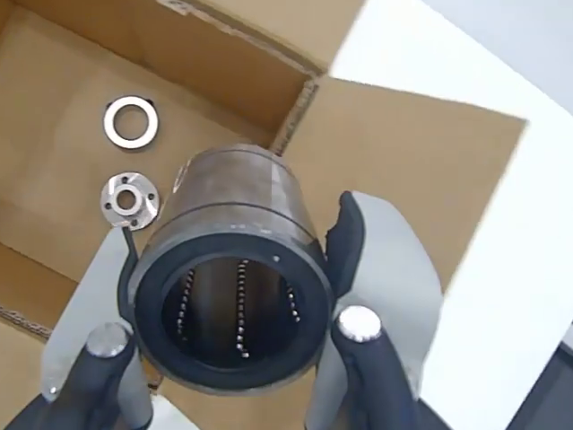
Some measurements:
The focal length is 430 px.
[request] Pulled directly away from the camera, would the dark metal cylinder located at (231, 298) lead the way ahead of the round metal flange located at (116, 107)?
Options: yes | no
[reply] no
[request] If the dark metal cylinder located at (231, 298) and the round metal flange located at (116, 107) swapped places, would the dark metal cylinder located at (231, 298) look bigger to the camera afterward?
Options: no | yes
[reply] no
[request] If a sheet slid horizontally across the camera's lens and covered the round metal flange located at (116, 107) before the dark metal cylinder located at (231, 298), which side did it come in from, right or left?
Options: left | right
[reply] left
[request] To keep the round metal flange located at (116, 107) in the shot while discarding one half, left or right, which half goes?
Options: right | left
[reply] right
